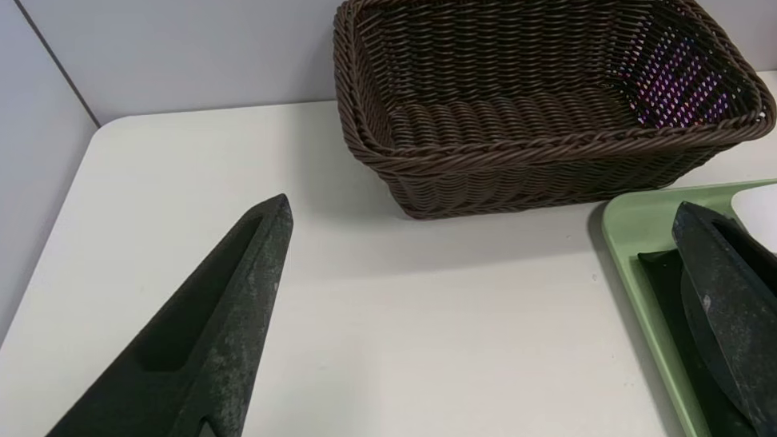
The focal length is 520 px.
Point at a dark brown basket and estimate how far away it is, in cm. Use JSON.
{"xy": [539, 93], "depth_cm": 49.3}
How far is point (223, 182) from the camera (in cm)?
43.5
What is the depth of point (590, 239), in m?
0.400
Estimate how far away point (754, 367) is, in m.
0.092
